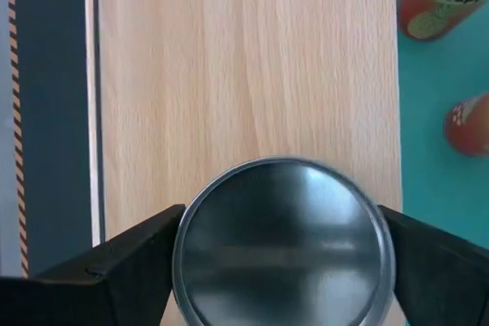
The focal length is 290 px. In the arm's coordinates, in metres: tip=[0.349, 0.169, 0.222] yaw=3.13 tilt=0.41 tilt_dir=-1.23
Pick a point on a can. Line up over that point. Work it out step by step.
Can: pixel (283, 243)
Spot straight below the gripper: (279, 216)
Error right in the picture ≈ 0.002 m
Error up in the picture ≈ -0.007 m
Picture right, in the arm's axes = (cos(yaw), sin(yaw)) = (cos(3.13), sin(3.13)) = (-1.000, 0.012)
Picture up, in the arm's axes = (-sin(yaw), cos(yaw)) = (-0.012, -1.000)
Move = error right × picture right + error up × picture up = 0.002 × (-1.000, 0.012) + (-0.007) × (-0.012, -1.000) = (-0.002, 0.007) m
New position = tip + move = (0.349, 0.169) + (-0.002, 0.007) = (0.347, 0.176) m
Length of the move = √((-0.002)² + 0.007²) = 0.007 m
Lined up to begin with (within 0.02 m)? 0.007 < 0.02, so yes
